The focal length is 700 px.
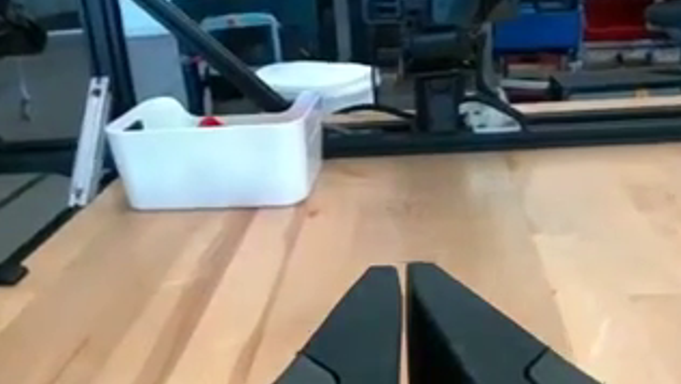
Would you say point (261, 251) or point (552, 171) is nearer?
point (261, 251)

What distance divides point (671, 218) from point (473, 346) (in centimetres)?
54.2

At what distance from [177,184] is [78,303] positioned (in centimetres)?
17.1

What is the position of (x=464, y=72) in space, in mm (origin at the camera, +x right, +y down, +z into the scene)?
(131, -127, 738)

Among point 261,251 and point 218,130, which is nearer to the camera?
point 261,251

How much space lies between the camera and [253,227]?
612 mm

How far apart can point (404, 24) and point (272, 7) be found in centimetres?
206.9

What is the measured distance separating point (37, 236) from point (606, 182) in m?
0.52

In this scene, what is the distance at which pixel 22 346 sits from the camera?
1.497 feet

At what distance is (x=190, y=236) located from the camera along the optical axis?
0.60 meters

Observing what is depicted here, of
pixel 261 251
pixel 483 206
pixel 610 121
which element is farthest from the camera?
pixel 610 121

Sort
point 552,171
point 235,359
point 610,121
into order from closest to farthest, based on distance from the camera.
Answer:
point 235,359
point 552,171
point 610,121

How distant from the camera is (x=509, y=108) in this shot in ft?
2.48

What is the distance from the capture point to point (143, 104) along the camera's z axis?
0.73m

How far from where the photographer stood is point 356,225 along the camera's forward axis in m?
0.60

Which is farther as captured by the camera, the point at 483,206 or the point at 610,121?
the point at 610,121

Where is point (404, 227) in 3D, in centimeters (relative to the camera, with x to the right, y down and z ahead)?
(5.3, 2.9, 58.7)

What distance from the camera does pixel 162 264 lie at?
557mm

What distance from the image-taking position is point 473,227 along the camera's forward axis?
1.889 ft

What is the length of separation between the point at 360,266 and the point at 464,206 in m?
0.14

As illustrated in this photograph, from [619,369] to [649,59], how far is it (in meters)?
3.56

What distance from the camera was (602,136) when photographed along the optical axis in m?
0.74

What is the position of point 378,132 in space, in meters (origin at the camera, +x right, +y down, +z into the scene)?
(0.041, -0.066, 0.776)
